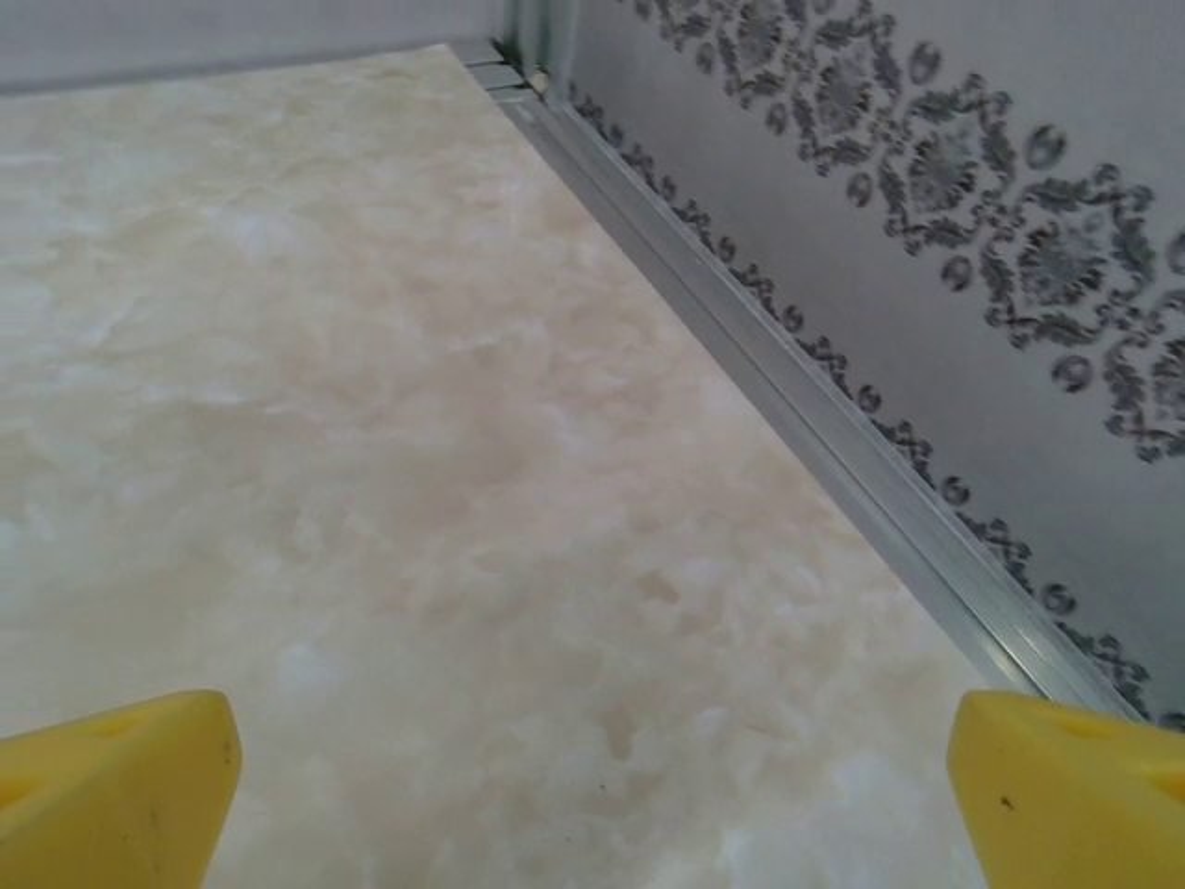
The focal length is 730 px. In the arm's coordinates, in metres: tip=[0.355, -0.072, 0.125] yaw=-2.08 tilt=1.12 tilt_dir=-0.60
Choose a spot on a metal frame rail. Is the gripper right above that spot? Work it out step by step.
Metal frame rail: pixel (815, 436)
Where the gripper would land: (515, 869)
Gap right in the picture ≈ 0.112 m
Gap up in the picture ≈ 0.156 m
Picture right, in the arm's axes = (cos(yaw), sin(yaw)) = (cos(-2.08), sin(-2.08)) = (-0.487, -0.873)
Picture up, in the arm's axes = (-sin(yaw), cos(yaw)) = (0.873, -0.487)
Move = gap right × picture right + gap up × picture up = 0.112 × (-0.487, -0.873) + 0.156 × (0.873, -0.487) = (0.082, -0.174) m
Target = tip + move = (0.355, -0.072) + (0.082, -0.174) = (0.437, -0.246) m
Length of the move = √(0.082² + (-0.174)²) = 0.192 m
Lined up (within 0.02 m)? 0.192 ≥ 0.02, so no
